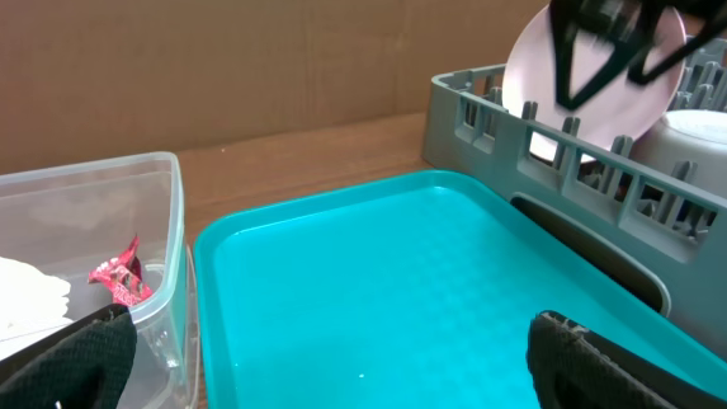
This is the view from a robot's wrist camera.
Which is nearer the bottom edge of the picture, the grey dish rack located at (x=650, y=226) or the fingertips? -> the fingertips
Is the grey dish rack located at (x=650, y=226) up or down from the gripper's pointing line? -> down
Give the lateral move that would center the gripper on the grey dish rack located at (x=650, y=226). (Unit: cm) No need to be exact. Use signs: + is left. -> -23
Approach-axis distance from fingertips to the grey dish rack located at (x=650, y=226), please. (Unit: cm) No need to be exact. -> 18
